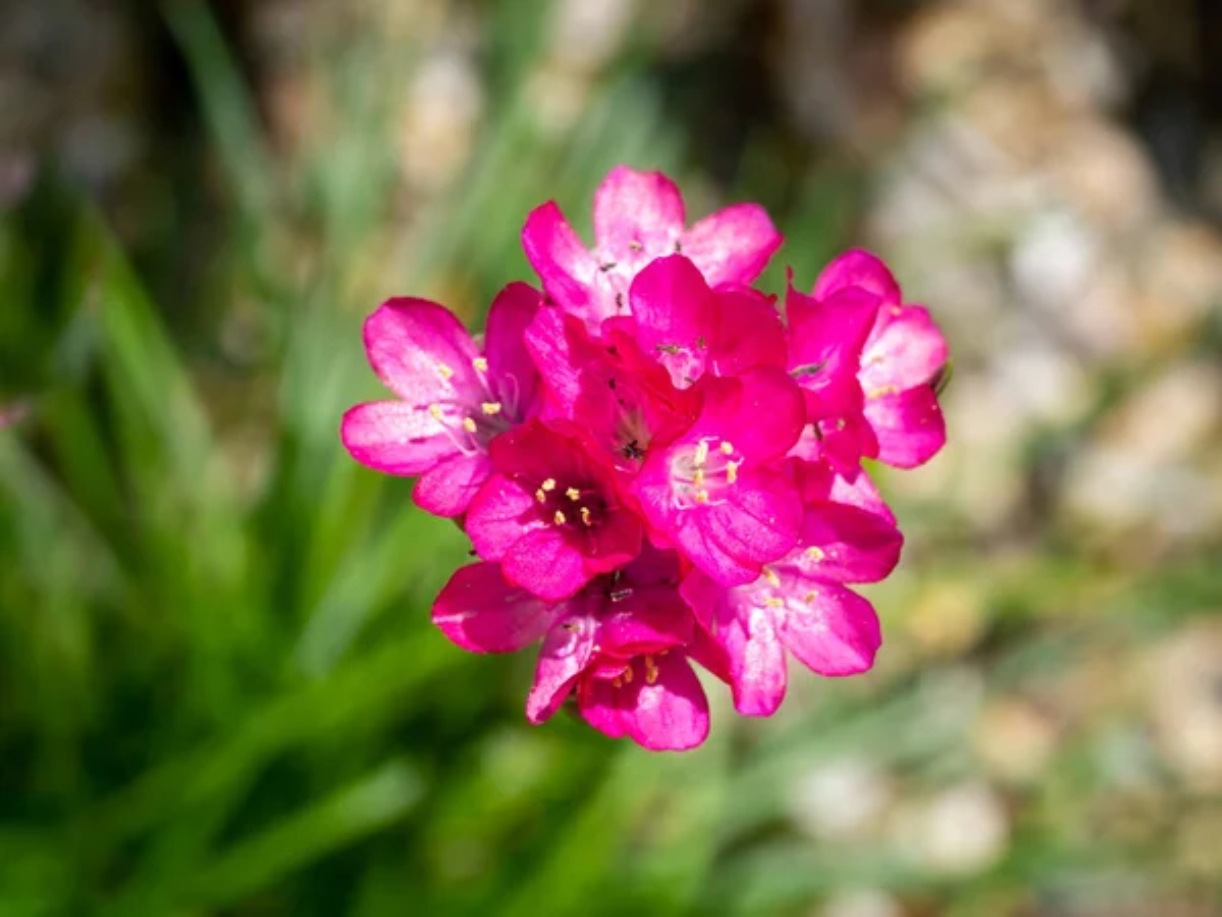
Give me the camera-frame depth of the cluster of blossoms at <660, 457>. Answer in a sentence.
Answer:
In camera coordinates, the cluster of blossoms at <660, 457> has a depth of 8 cm.
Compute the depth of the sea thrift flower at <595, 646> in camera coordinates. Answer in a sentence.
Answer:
Relative to the camera, the sea thrift flower at <595, 646> sits at a depth of 8 cm.
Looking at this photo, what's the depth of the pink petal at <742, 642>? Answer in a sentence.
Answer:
The photo places the pink petal at <742, 642> at a depth of 9 cm.
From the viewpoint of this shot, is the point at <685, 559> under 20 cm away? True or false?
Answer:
true
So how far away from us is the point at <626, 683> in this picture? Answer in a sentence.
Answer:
The point at <626, 683> is at a depth of 8 cm.
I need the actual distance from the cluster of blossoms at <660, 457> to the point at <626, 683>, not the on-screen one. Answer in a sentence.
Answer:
The distance separating the cluster of blossoms at <660, 457> and the point at <626, 683> is roughly 1 cm.
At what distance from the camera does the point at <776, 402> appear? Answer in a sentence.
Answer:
The photo places the point at <776, 402> at a depth of 8 cm.
